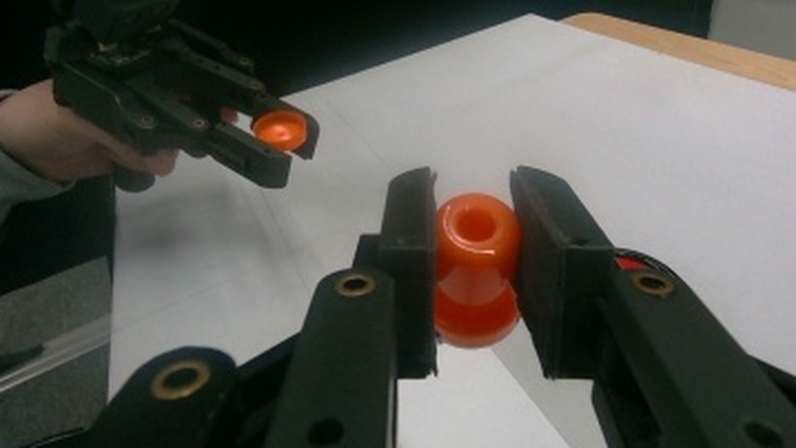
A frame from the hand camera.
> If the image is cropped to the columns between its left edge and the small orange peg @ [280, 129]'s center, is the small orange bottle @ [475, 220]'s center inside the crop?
no
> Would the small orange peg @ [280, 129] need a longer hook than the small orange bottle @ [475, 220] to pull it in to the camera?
yes
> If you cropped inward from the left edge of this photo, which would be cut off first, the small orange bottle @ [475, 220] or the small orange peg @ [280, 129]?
the small orange peg
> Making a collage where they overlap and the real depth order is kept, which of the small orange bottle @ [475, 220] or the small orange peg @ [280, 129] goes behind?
the small orange peg
